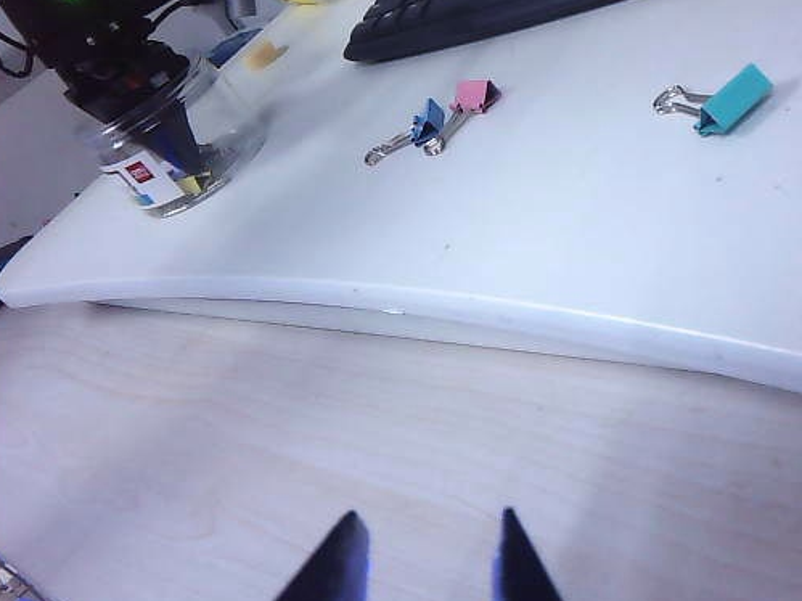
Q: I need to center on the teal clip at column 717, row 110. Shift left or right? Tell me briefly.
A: That's right.
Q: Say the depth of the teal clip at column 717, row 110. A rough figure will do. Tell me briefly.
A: It's 0.26 metres away.
